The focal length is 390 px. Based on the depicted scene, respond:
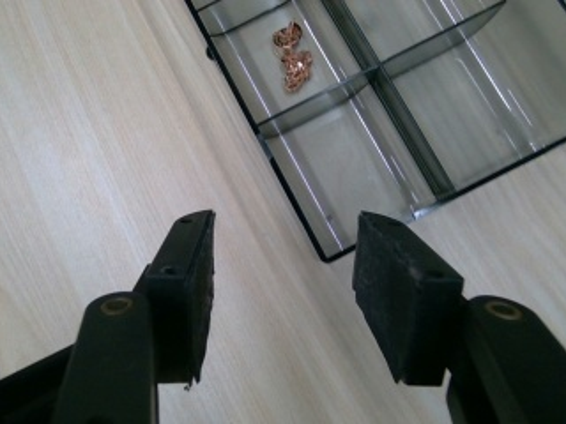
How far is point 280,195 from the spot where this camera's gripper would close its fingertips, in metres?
0.071

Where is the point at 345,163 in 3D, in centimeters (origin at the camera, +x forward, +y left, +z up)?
(18.5, -2.9, 2.3)

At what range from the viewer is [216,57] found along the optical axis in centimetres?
17.5

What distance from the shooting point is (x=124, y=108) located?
185 millimetres

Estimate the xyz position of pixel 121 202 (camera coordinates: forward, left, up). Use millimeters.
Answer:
(180, 78, 5)

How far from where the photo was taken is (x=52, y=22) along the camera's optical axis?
18.9 centimetres

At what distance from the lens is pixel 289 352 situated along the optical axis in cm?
17.5

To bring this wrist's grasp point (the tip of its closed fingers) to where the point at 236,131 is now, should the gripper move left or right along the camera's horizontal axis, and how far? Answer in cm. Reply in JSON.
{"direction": "left", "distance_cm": 2.1}

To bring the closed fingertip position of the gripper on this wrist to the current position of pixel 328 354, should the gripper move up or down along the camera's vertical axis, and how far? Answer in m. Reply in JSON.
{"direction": "down", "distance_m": 0.058}

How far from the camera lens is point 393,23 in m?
0.193

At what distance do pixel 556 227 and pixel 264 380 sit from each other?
0.149 m

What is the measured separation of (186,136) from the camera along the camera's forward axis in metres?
0.184

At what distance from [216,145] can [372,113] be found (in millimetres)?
75

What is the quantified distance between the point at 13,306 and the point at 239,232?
0.115m

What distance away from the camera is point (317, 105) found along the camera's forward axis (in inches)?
7.20

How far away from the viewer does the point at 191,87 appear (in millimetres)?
187

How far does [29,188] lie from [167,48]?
98 mm

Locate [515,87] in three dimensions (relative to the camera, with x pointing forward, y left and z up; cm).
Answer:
(19.1, -10.9, 5.9)

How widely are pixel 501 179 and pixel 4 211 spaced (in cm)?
23.9

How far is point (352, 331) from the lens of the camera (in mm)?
177

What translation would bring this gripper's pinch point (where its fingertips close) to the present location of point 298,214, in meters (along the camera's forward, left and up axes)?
(0.063, -0.008, 0.005)

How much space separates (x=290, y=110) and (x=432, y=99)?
0.068m
